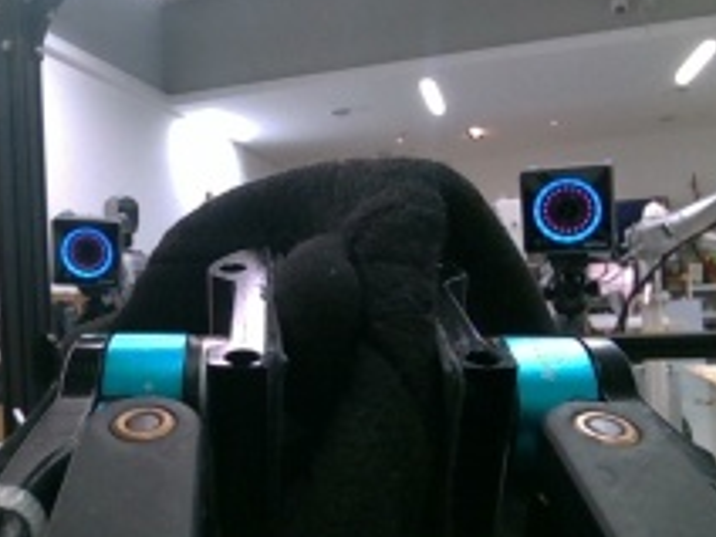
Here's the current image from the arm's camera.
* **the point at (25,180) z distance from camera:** 138.9 cm
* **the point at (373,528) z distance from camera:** 8.2 cm
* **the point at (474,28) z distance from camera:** 573.5 cm
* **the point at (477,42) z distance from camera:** 573.3 cm
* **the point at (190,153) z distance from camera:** 629.3 cm
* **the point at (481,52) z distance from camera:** 573.8 cm
